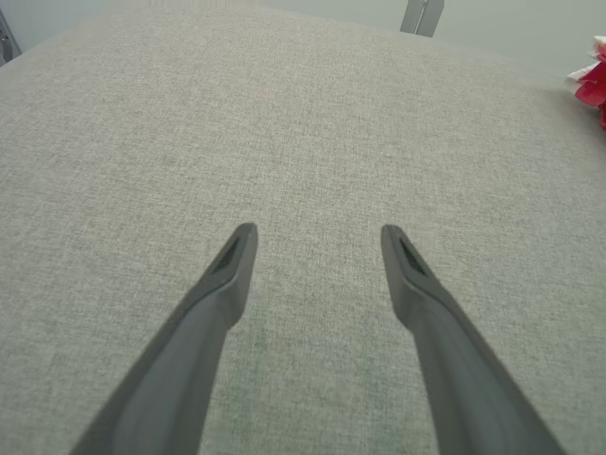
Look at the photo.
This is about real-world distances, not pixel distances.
distance from point x=605, y=77 to point x=65, y=170 is roughly 16 inches
The z-distance from the camera to point x=529, y=136 is 9 inches.
Relative to the camera, point x=367, y=183 sits at a depth of 7 inches.
From the camera's viewpoint, the closer of point x=23, y=270 and point x=605, y=77 is point x=23, y=270.
Of point x=65, y=170 and point x=429, y=114, the one in front from the camera's view is point x=65, y=170.
The distance separating point x=486, y=275 and point x=23, y=270 is roughly 9 inches.
Measured from the camera, point x=486, y=275 is 6 inches away.
